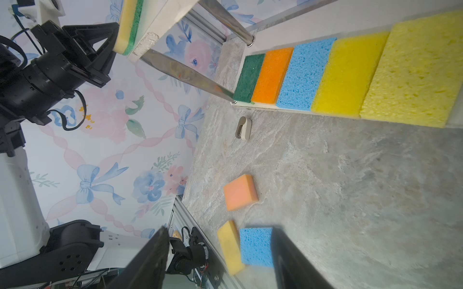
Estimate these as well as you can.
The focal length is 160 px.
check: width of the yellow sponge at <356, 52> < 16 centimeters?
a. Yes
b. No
a
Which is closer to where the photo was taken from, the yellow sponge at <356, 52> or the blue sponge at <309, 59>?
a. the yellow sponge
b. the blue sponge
a
